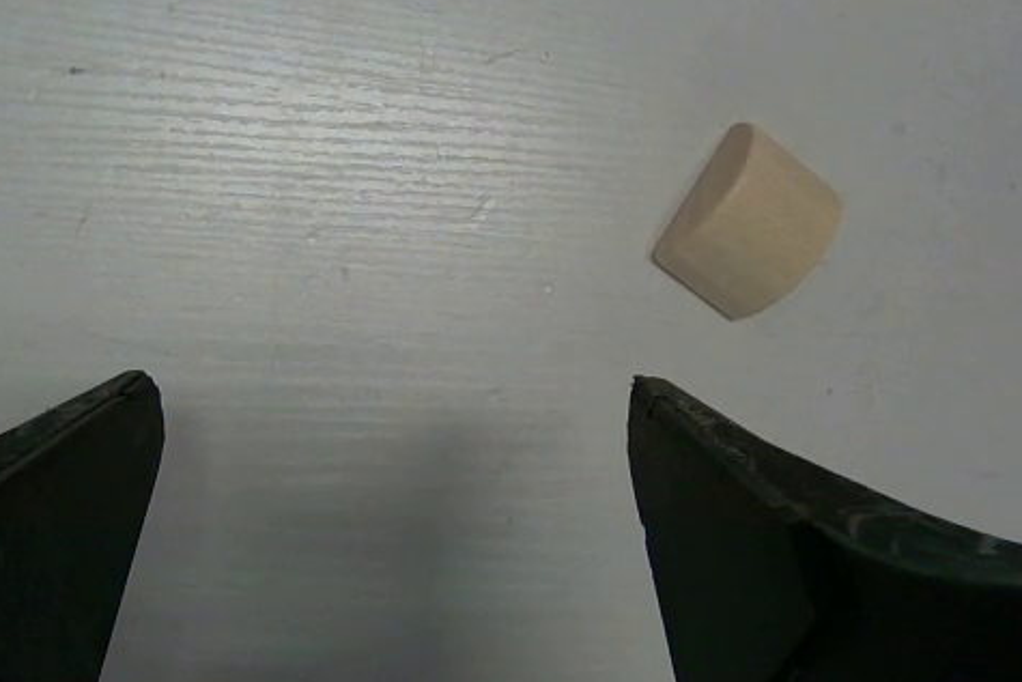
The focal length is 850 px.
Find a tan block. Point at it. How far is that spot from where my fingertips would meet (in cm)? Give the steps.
Where the fingertips would meet: at (390, 396), depth ≈ 14.9 cm
Tan block: at (747, 220), depth ≈ 20.0 cm
Forward = object depth - fingertip depth = 20.0 - 14.9 = 5.1 cm
Right of the fingertips ≈ 8.3 cm
Down from the fingertips ≈ -3.6 cm
Total distance = sqrt(forward^2 + right^2 + down^2) = sqrt(5.1^2 + 8.3^2 + (-3.6)^2) = 10.4 cm
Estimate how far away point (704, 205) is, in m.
0.207
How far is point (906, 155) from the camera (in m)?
0.232
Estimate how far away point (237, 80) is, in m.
0.195
